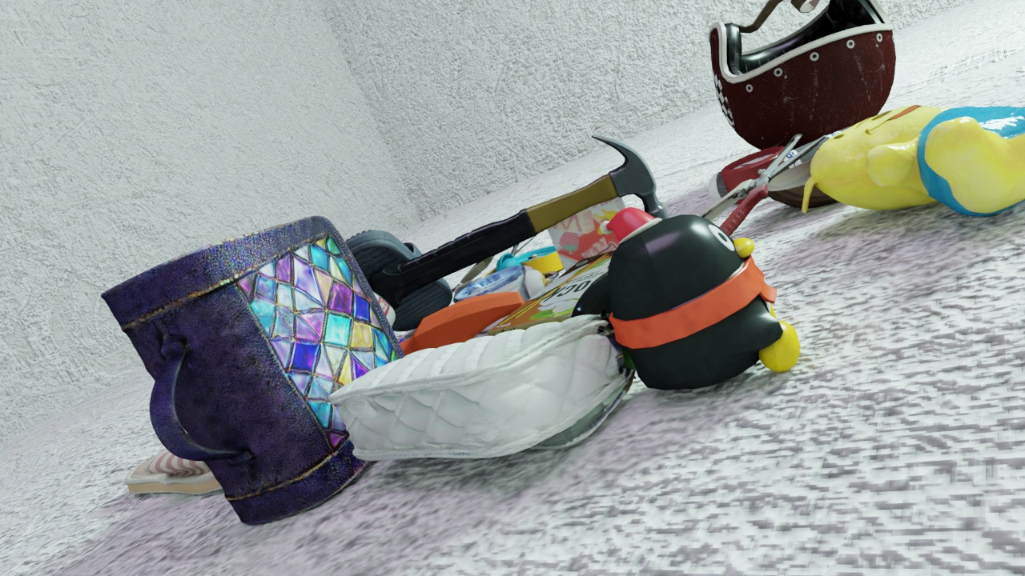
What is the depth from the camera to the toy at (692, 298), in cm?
45.2
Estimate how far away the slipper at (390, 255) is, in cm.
92.3
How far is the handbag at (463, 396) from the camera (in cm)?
51.3
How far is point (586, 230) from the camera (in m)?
0.819
